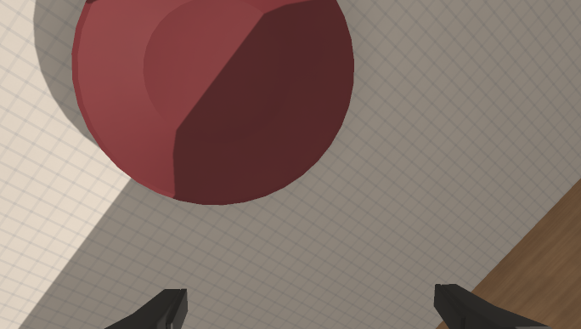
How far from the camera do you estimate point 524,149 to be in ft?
1.239

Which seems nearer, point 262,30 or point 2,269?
point 262,30

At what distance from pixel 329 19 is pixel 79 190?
191 mm

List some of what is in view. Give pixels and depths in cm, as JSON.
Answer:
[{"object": "plate", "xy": [212, 79], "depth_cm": 29.5}]

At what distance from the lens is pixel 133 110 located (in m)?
0.286

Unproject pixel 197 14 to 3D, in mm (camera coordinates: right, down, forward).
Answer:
(-54, -87, 278)

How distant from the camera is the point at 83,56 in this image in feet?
0.841

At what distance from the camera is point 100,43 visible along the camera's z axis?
0.260m

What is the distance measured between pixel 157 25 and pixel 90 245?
0.508ft

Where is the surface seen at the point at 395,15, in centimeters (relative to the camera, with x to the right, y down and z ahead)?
(6.9, -9.7, 31.0)

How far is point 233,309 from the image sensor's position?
0.373 metres

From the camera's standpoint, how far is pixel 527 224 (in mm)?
411

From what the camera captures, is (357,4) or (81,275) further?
(81,275)

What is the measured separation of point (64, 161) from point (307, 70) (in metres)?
0.162

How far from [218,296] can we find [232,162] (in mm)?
117

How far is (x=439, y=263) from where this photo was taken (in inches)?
15.94

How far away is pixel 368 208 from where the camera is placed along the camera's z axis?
365mm
